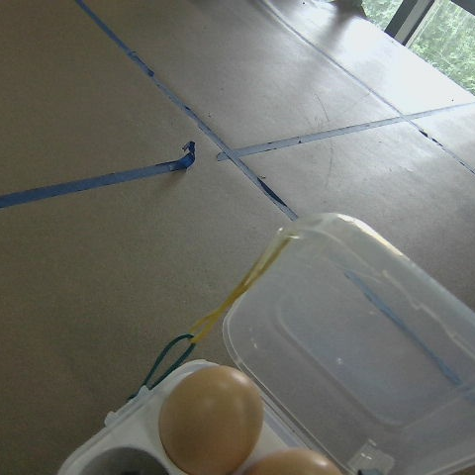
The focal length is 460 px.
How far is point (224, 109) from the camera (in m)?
0.495
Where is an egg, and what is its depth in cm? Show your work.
Location: (211, 420)
Edges: (176, 386), (247, 457)
Apparent size = sqrt((247 - 176)**2 + (457 - 386)**2) = 100 px
Physical size ~ 3.9 cm
Depth = focal length * physical size / apparent size = 460 * 3.9 / 100 = 17.9 cm
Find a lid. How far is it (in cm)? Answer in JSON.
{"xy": [366, 345], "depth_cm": 32.5}
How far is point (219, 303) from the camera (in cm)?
30.0
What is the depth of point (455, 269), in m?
0.451
